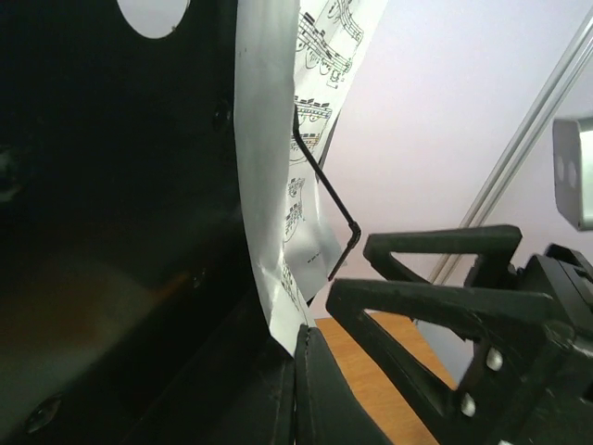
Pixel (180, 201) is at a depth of 4 inches.
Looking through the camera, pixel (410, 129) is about 24 inches away.
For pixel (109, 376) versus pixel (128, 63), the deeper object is pixel (109, 376).
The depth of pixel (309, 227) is 9 inches.
